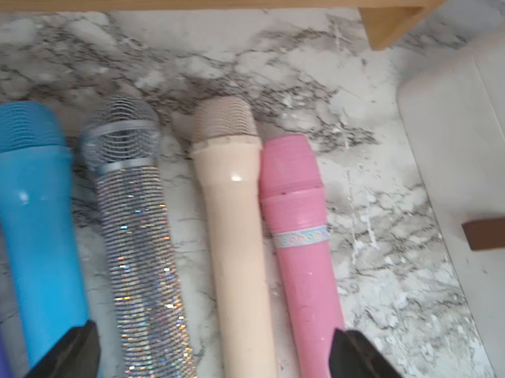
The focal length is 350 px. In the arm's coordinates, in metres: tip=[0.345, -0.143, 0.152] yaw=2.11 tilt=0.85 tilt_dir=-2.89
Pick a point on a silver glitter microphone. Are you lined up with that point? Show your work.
Silver glitter microphone: pixel (141, 261)
Where the gripper would land if it went straight down: (155, 311)
Offset right in the image ≈ -0.009 m
Offset up in the image ≈ 0.025 m
Image right, in the arm's axes = (cos(yaw), sin(yaw)) = (cos(2.11), sin(2.11)) = (-0.513, 0.858)
Image up, in the arm's axes = (-sin(yaw), cos(yaw)) = (-0.858, -0.513)
Move = offset right × image right + offset up × image up = -0.009 × (-0.513, 0.858) + 0.025 × (-0.858, -0.513) = (-0.017, -0.021) m
New position = tip + move = (0.345, -0.143) + (-0.017, -0.021) = (0.328, -0.164) m
Length of the move = √((-0.017)² + (-0.021)²) = 0.027 m
Lined up (within 0.02 m)? 0.027 ≥ 0.02, so no
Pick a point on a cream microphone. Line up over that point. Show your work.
Cream microphone: pixel (235, 233)
Where the gripper would land if it went straight down: (155, 311)
Offset right in the image ≈ 0.048 m
Offset up in the image ≈ 0.041 m
Image right, in the arm's axes = (cos(yaw), sin(yaw)) = (cos(2.11), sin(2.11)) = (-0.513, 0.858)
Image up, in the arm's axes = (-sin(yaw), cos(yaw)) = (-0.858, -0.513)
Move = offset right × image right + offset up × image up = 0.048 × (-0.513, 0.858) + 0.041 × (-0.858, -0.513) = (-0.060, 0.020) m
New position = tip + move = (0.345, -0.143) + (-0.060, 0.020) = (0.285, -0.123) m
Length of the move = √((-0.060)² + 0.020²) = 0.063 m
Lined up to begin with (within 0.02 m)? 0.063 ≥ 0.02, so no
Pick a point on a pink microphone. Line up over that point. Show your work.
Pink microphone: pixel (300, 250)
Where the gripper would land if it went straight down: (155, 311)
Offset right in the image ≈ 0.093 m
Offset up in the image ≈ 0.032 m
Image right, in the arm's axes = (cos(yaw), sin(yaw)) = (cos(2.11), sin(2.11)) = (-0.513, 0.858)
Image up, in the arm's axes = (-sin(yaw), cos(yaw)) = (-0.858, -0.513)
Move = offset right × image right + offset up × image up = 0.093 × (-0.513, 0.858) + 0.032 × (-0.858, -0.513) = (-0.075, 0.063) m
New position = tip + move = (0.345, -0.143) + (-0.075, 0.063) = (0.270, -0.080) m
Length of the move = √((-0.075)² + 0.063²) = 0.098 m
Lined up to begin with (within 0.02 m)? 0.098 ≥ 0.02, so no
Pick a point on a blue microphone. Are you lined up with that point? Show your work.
Blue microphone: pixel (34, 233)
Where the gripper would land if it went straight down: (155, 311)
Offset right in the image ≈ -0.067 m
Offset up in the image ≈ 0.039 m
Image right, in the arm's axes = (cos(yaw), sin(yaw)) = (cos(2.11), sin(2.11)) = (-0.513, 0.858)
Image up, in the arm's axes = (-sin(yaw), cos(yaw)) = (-0.858, -0.513)
Move = offset right × image right + offset up × image up = -0.067 × (-0.513, 0.858) + 0.039 × (-0.858, -0.513) = (0.001, -0.077) m
New position = tip + move = (0.345, -0.143) + (0.001, -0.077) = (0.346, -0.220) m
Length of the move = √(0.001² + (-0.077)²) = 0.077 m
Lined up (within 0.02 m)? 0.077 ≥ 0.02, so no
